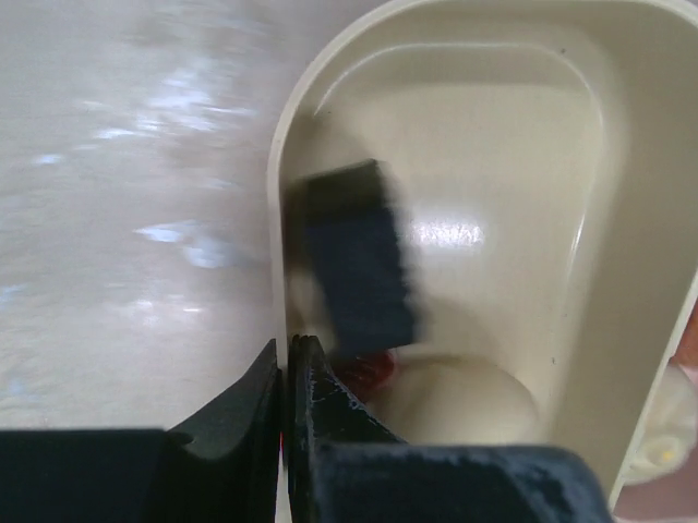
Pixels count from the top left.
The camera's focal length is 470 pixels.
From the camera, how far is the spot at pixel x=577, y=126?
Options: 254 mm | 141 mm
141 mm
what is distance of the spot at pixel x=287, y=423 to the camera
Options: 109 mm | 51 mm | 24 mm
109 mm
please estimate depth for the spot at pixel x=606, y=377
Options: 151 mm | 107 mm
151 mm
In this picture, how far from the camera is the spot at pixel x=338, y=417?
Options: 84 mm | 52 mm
84 mm
